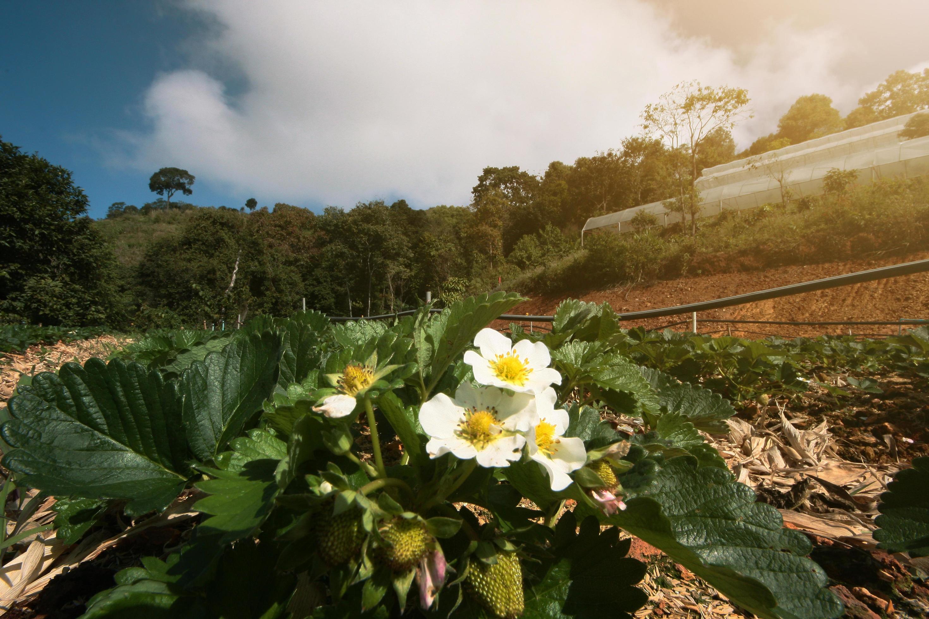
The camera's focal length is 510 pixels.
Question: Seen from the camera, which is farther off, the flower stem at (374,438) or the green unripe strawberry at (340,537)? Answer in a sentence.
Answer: The flower stem sits farther back.

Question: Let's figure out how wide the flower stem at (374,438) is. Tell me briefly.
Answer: The flower stem at (374,438): about 2 mm.

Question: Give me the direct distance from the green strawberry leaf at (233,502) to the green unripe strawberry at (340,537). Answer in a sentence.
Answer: It's about 37 mm.

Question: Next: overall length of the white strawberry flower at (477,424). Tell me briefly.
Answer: About 31 mm, I think.

